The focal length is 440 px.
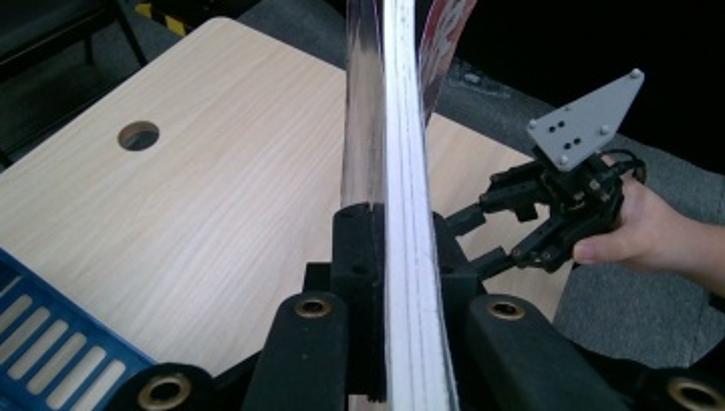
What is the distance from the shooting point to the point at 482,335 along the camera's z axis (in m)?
0.068

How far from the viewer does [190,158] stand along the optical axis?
52.0cm

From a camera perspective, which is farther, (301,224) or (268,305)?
(301,224)

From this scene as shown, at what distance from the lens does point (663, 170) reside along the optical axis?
1.395 meters

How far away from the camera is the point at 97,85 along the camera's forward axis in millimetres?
1428

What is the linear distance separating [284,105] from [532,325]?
1.801ft

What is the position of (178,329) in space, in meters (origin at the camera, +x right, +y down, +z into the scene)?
(-0.176, 0.118, 0.408)

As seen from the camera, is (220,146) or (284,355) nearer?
(284,355)

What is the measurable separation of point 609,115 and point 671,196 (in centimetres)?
129.2

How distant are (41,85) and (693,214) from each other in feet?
6.827

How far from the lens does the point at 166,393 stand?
6.0cm

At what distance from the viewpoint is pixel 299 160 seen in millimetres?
532

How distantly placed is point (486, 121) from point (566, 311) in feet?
2.005

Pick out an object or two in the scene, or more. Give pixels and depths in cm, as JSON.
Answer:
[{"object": "blue file rack", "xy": [3, 351], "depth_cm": 38.0}]

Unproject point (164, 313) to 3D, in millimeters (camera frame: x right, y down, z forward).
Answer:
(-193, 105, 414)

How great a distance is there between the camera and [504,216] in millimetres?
514

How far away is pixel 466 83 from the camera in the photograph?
1.490m

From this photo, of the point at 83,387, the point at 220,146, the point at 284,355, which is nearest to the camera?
the point at 284,355
